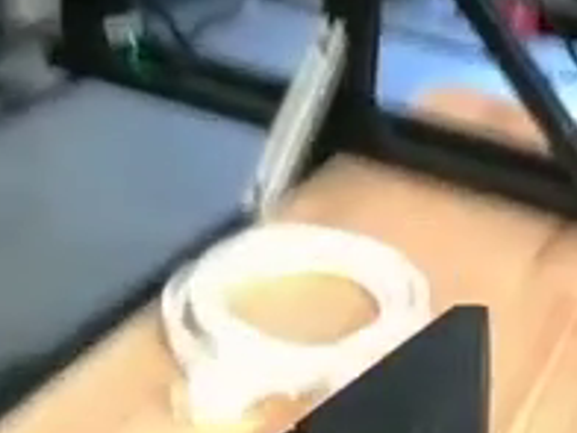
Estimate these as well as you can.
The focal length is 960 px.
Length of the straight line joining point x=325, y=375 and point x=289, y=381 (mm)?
19mm
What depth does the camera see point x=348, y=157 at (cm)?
78.5cm
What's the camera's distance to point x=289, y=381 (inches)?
21.3in
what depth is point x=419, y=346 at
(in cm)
9.3cm
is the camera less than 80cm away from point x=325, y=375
yes
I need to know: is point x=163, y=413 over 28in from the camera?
no
